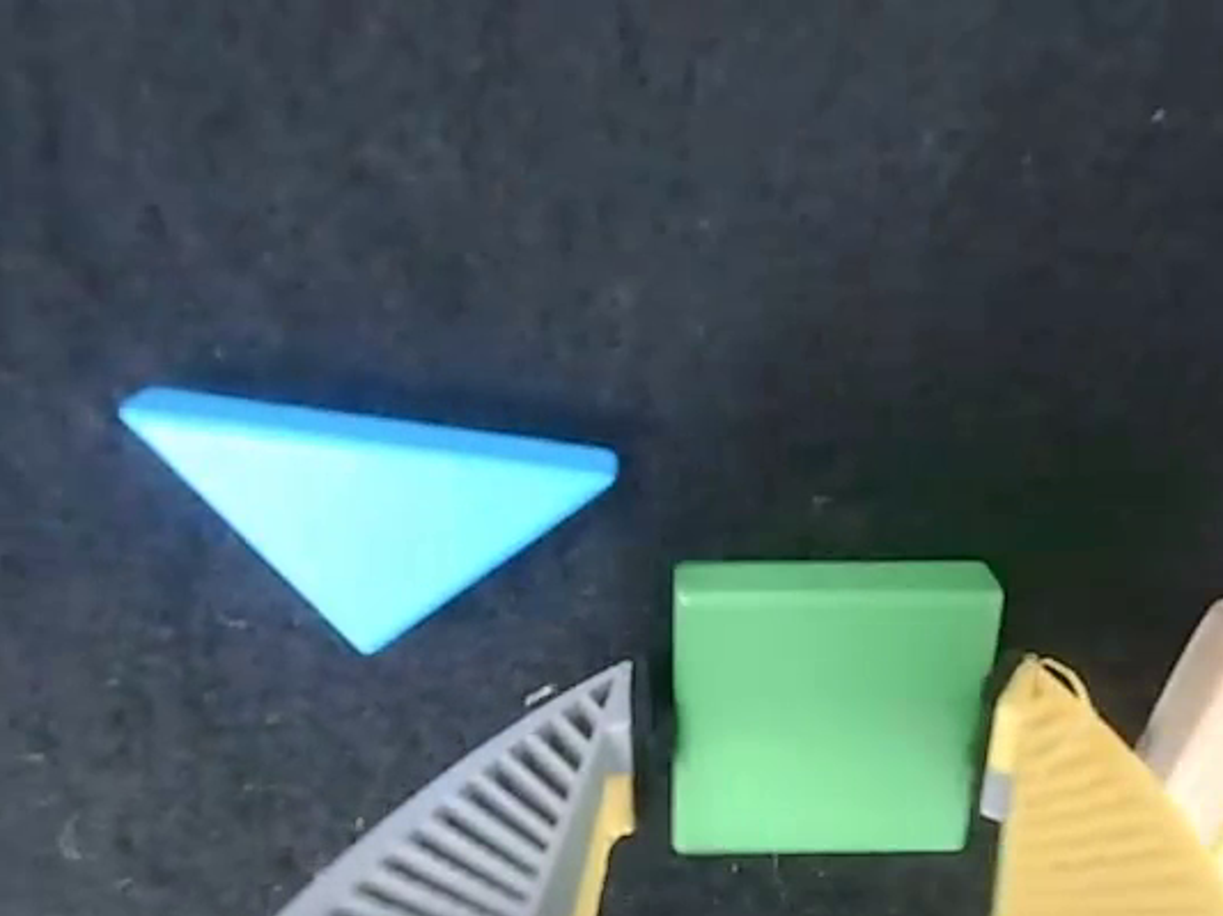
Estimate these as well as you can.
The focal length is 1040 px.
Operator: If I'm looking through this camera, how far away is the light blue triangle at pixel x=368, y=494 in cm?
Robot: 10.0 centimeters
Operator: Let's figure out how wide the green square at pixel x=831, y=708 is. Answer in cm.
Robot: 3.3 centimeters
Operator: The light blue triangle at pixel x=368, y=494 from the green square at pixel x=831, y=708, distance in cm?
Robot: 5.2 centimeters
